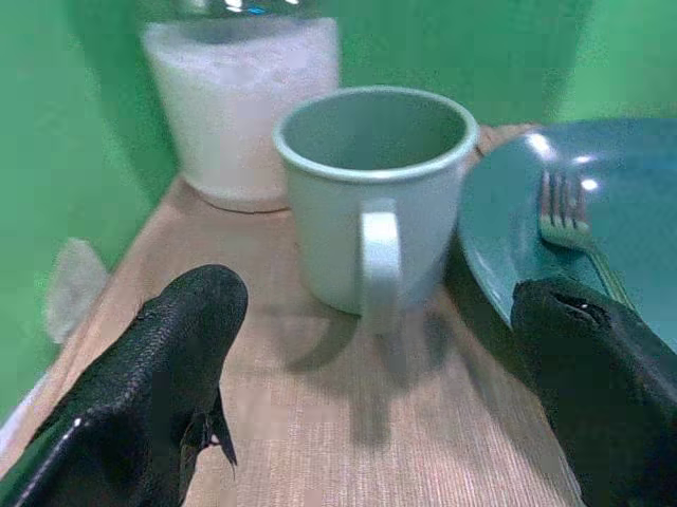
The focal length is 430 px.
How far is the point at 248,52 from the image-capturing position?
0.647 ft

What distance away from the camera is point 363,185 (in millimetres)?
156

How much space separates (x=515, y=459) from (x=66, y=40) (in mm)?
257

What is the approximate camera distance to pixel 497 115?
317mm

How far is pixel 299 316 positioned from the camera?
20.7 centimetres

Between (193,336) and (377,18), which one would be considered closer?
(193,336)

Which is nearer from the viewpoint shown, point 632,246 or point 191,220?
point 632,246

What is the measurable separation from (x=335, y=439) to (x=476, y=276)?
87 mm

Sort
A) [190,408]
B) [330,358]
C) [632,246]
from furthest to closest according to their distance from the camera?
[632,246], [330,358], [190,408]

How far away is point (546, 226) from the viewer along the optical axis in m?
0.225

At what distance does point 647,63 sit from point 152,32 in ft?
1.036

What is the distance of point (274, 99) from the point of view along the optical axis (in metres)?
0.209

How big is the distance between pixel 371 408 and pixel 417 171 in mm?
96

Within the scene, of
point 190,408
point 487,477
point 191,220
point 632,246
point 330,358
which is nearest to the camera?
point 190,408

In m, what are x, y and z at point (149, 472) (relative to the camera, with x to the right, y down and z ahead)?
(-0.028, 0.032, 0.063)

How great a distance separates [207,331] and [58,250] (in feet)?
0.485

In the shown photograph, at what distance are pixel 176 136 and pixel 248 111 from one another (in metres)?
0.060

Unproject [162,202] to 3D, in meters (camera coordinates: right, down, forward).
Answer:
(-0.109, -0.031, 0.260)

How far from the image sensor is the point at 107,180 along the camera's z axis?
0.708ft

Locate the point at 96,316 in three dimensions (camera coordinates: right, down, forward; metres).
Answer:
(-0.117, 0.030, 0.204)

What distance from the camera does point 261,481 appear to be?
0.158m

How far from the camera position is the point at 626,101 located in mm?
310

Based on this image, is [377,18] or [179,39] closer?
[179,39]
